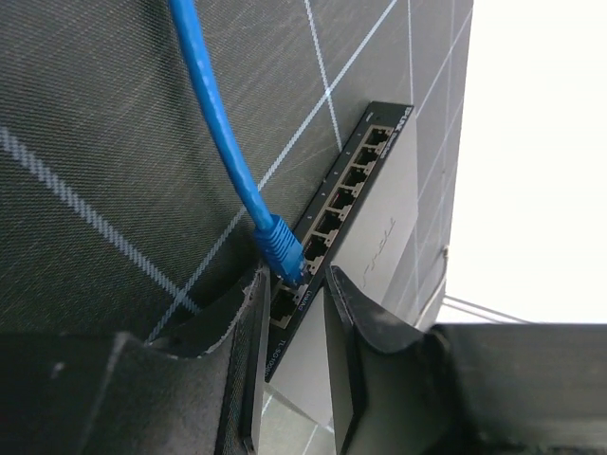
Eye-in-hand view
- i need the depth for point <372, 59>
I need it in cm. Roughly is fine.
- 20 cm
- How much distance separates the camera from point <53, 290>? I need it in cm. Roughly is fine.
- 8 cm
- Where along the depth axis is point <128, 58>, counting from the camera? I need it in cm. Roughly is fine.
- 9 cm
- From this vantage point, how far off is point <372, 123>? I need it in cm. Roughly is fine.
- 20 cm
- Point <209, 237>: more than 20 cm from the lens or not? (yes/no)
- no
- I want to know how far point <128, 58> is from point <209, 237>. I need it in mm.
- 58 mm
